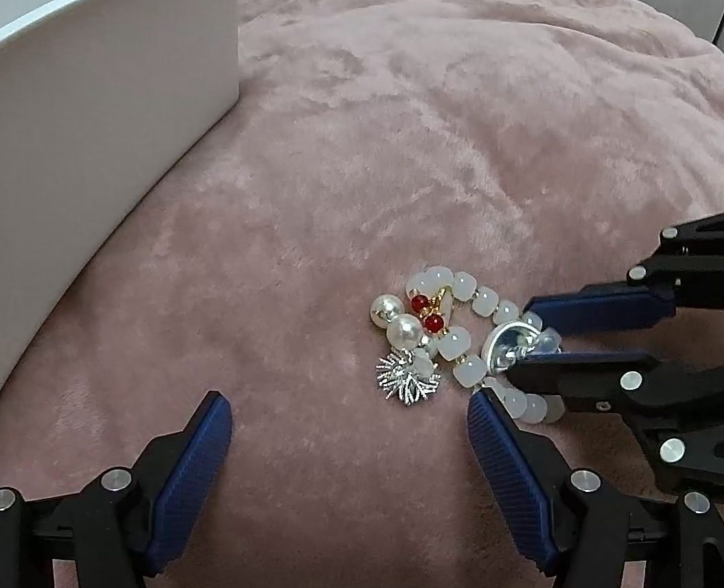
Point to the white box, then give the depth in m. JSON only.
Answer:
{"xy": [31, 160], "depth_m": 0.092}

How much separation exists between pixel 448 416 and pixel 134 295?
0.12 metres

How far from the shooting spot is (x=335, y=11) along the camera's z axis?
28.4 cm

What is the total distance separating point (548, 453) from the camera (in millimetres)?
87

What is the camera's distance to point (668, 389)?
9.4cm

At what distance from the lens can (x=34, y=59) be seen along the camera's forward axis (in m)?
0.07

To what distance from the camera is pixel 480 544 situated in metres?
0.10

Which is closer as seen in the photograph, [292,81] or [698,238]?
[698,238]

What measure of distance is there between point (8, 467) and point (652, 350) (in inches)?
9.62

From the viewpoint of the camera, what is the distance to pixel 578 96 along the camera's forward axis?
0.23 metres

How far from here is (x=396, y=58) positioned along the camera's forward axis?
23.9 cm

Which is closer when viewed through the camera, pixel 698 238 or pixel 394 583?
pixel 394 583

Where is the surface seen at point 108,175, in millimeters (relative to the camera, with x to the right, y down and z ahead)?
(-95, -44, 133)

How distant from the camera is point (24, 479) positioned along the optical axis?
0.09m

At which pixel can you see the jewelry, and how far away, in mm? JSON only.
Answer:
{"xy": [451, 332], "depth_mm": 140}

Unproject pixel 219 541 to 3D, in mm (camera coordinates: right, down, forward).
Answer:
(-38, 68, 97)

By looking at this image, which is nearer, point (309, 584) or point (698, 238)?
point (309, 584)

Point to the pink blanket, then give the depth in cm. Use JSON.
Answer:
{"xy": [476, 126], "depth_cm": 20.4}

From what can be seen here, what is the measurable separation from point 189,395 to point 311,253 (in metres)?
0.07

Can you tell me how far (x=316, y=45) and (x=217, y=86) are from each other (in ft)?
0.32
